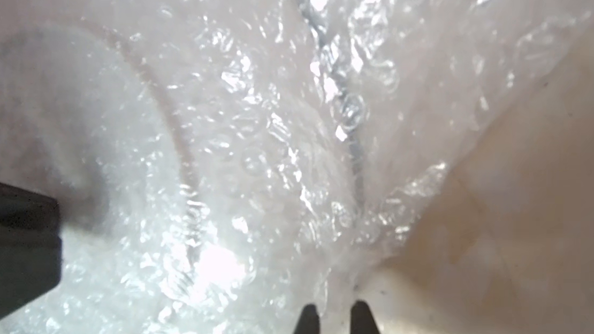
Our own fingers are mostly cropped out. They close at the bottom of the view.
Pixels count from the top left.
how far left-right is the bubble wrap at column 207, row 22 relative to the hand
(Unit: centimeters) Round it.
That's 4 cm left.
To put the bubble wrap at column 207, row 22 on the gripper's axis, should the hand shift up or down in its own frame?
It's up.
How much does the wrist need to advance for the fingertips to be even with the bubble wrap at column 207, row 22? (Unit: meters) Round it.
The bubble wrap at column 207, row 22: 0.05 m.
